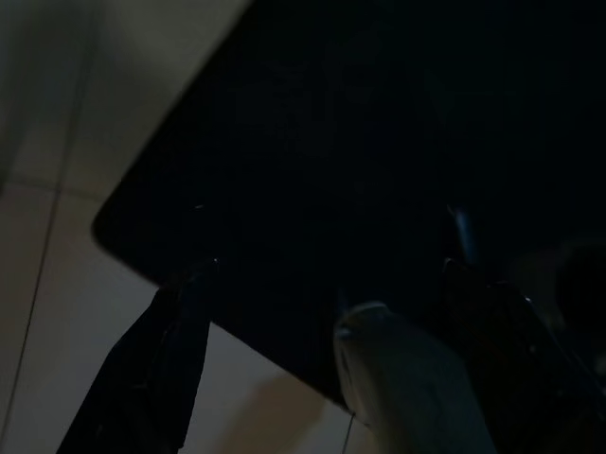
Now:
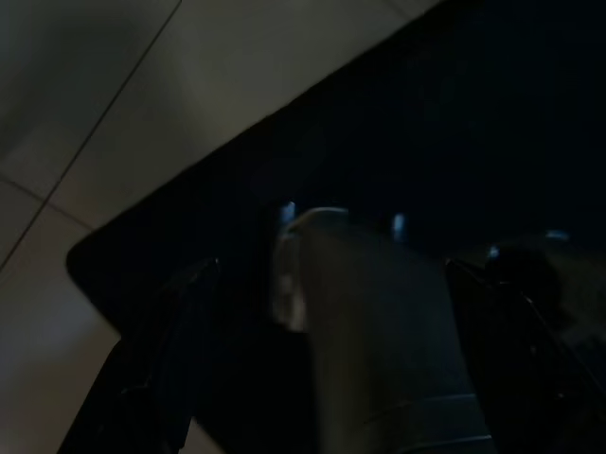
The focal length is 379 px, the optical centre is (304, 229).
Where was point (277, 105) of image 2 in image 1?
[224, 26]
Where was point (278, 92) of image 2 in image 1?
[221, 15]
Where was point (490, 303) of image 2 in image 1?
on the gripper
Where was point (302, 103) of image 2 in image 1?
[245, 16]
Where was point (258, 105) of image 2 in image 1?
[208, 33]
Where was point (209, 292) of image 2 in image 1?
on the gripper
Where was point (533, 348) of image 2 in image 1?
on the gripper
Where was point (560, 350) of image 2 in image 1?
on the gripper
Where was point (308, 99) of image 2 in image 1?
[249, 11]
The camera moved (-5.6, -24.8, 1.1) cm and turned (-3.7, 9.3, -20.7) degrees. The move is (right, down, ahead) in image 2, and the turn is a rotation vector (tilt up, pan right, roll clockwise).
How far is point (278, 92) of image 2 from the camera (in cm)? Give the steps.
In image 1: (221, 15)
Lens distortion: small
Without the rotation = (221, 15) rotated by (3.7, -9.3, 20.7) degrees = (244, -55)
Disparity in y = -55 - 92 = -147 px
Pixels from centre = -55 - 229 = -284 px
Depth = (focal length · move down - pixels from centre · move ahead) / disparity = (379 · (-24.8) - (-284) · 1.1) / (-147) = (-9399.2 - (-312.4)) / (-147) = -9086.8 / (-147) = 61.8 cm
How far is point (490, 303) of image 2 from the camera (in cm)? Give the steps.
In image 1: it moves with the camera, so can't triangulate
Depth by eye ≈ 8.7 cm
